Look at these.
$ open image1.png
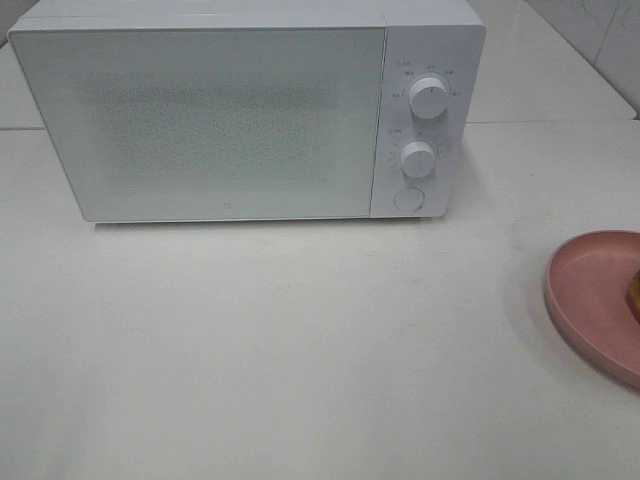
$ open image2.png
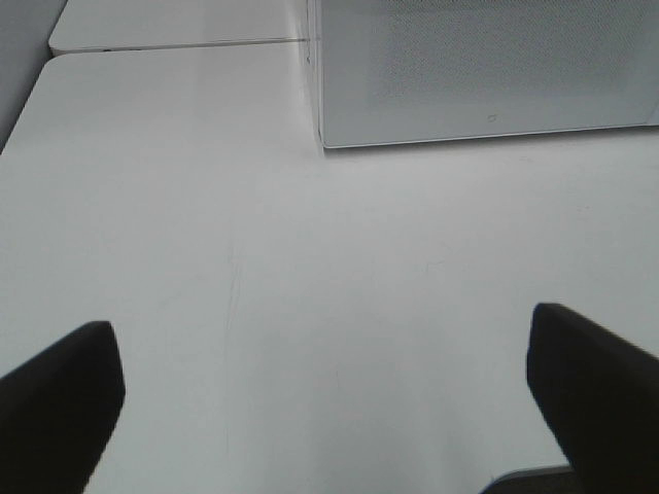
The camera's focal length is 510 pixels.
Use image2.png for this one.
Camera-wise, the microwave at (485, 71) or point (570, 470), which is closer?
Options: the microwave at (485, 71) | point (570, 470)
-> point (570, 470)
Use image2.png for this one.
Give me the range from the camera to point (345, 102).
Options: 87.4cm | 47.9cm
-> 47.9cm
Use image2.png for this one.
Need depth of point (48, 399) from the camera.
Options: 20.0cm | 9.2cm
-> 9.2cm
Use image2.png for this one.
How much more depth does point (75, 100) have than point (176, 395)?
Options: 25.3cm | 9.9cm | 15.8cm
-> 25.3cm
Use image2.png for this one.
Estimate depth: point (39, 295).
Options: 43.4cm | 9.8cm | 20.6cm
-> 43.4cm
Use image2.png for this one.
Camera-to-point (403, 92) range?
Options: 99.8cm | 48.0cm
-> 48.0cm
